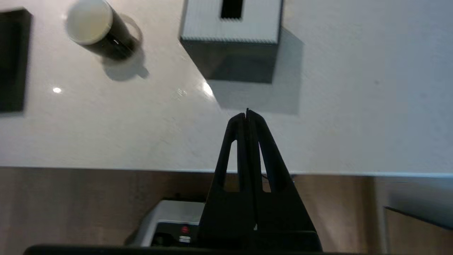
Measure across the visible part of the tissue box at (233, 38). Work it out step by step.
Actual size ~ 12.7 cm
Endpoints: (180, 36), (279, 41)
Size in the image = sqrt((279 - 180)**2 + (41 - 36)**2) = 99 px
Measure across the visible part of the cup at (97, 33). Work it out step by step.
Actual size ~ 8.3 cm
Endpoints: (82, 46), (118, 16)
Size in the image = sqrt((118 - 82)**2 + (46 - 16)**2) = 47 px
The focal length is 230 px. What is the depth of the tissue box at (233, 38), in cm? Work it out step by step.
Depth = focal length * actual size / size in the image = 230 * 12.7 / 99 = 29.5 cm
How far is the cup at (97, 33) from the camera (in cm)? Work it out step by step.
Depth = focal length * actual size / size in the image = 230 * 8.3 / 47 = 40.6 cm
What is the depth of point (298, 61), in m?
0.432
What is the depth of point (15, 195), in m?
1.402
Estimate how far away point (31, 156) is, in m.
0.473
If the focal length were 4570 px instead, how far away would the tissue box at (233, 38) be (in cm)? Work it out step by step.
Depth = focal length * actual size / size in the image = 4570 * 12.7 / 99 = 586.3 cm
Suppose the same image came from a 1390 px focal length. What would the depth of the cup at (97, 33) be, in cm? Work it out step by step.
Depth = focal length * actual size / size in the image = 1390 * 8.3 / 47 = 245.5 cm
